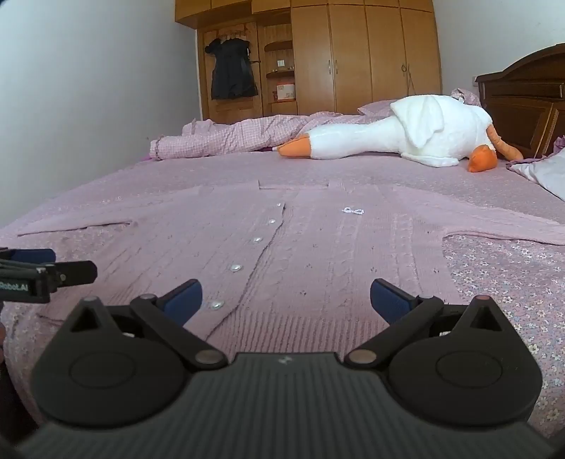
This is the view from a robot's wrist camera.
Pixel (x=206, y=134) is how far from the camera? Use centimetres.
111.0 centimeters
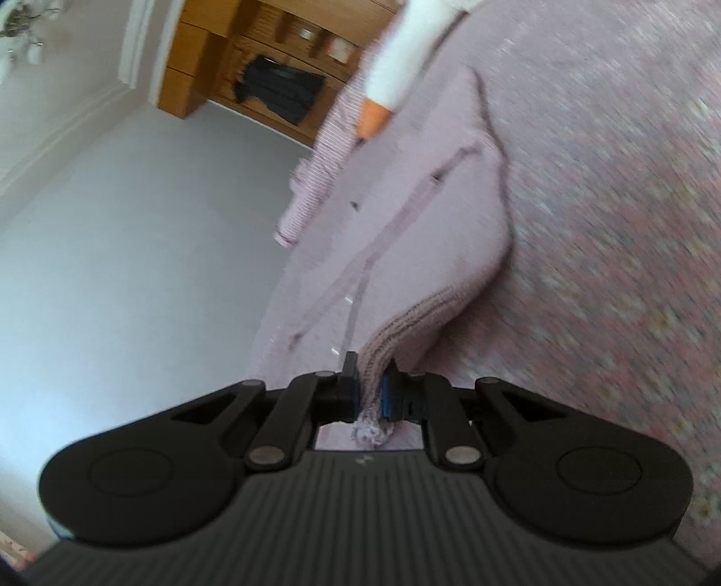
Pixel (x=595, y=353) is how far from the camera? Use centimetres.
10.7 centimeters
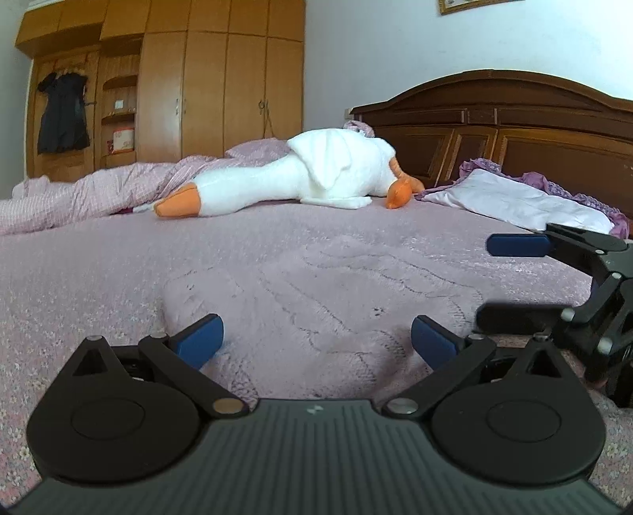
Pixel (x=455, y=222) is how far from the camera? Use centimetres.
70.5 centimeters
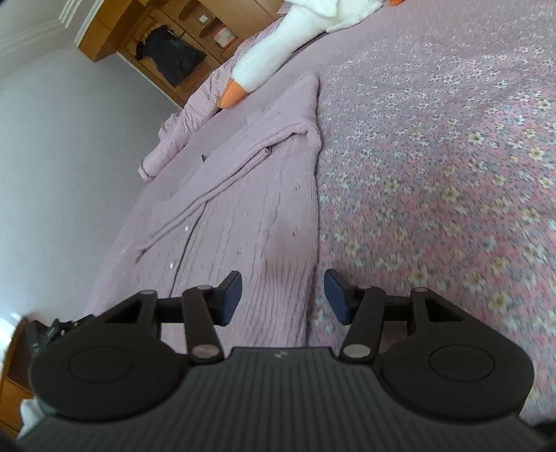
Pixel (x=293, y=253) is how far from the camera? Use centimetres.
19.0 centimeters
